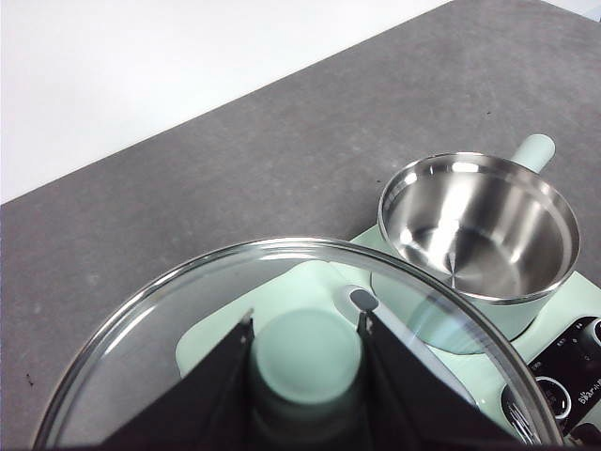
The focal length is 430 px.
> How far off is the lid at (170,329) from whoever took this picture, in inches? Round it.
7
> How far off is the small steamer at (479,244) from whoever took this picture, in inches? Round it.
17
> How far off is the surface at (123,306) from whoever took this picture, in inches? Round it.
6
